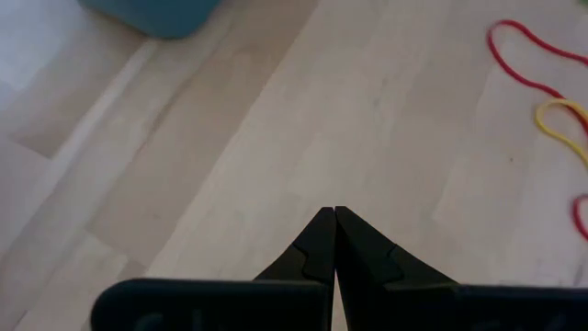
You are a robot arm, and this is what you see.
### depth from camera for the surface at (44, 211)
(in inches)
7.2in from the camera.

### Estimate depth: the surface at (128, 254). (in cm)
I'd estimate 17.8cm.

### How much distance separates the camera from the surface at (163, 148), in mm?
196mm.

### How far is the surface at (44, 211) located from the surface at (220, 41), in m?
It comes to 0.161m.

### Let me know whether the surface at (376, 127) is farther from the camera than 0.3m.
no

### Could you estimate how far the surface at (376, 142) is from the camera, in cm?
The camera is 20.4cm from the surface at (376, 142).

